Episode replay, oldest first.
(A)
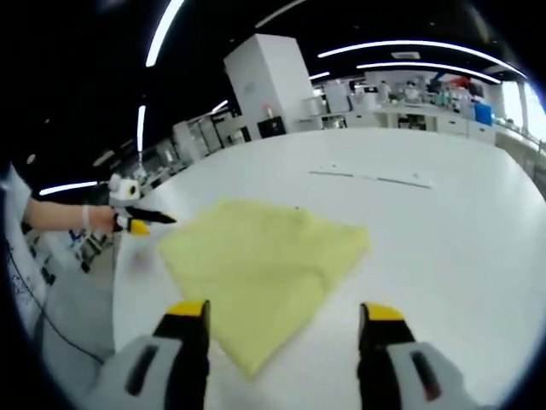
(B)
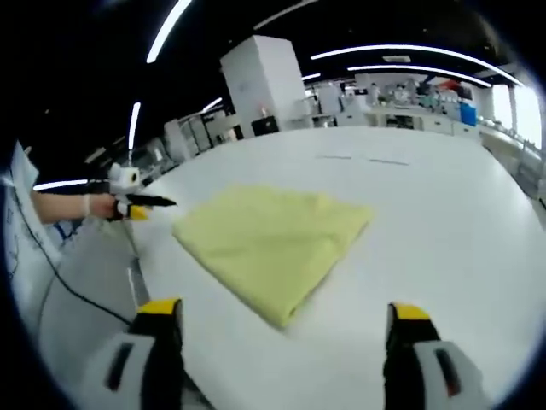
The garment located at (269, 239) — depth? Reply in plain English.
Roughly 0.26 metres from the viewpoint.
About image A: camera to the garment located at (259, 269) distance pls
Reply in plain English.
It's roughly 0.21 metres from the lens.
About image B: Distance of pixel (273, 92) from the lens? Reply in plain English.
Depth: 2.33 metres.
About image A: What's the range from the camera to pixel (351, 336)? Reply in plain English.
Its depth is about 0.12 metres.
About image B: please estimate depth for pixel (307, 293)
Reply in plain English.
Estimated at 0.17 metres.
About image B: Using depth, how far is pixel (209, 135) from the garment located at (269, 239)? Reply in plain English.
Roughly 6.55 metres.
